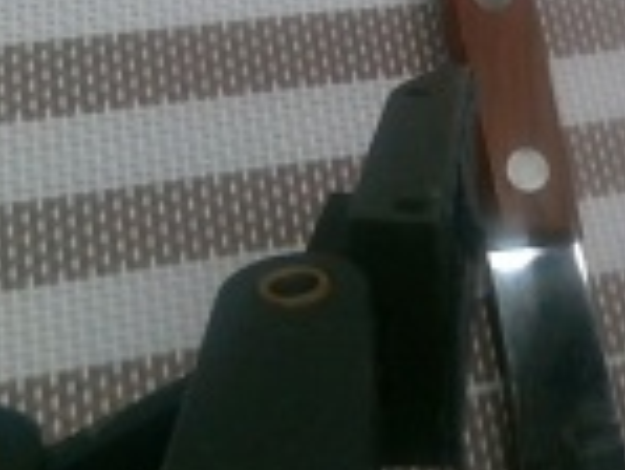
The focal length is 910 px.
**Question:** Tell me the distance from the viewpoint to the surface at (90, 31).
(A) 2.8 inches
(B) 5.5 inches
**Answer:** (B) 5.5 inches

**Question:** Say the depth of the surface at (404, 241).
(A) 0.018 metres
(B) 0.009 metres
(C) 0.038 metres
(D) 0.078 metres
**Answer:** (D) 0.078 metres

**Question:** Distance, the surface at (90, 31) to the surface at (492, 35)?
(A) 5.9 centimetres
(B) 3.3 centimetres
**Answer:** (A) 5.9 centimetres

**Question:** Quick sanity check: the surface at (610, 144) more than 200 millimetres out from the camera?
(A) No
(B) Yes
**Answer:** (A) No

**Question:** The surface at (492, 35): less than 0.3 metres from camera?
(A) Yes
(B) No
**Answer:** (A) Yes

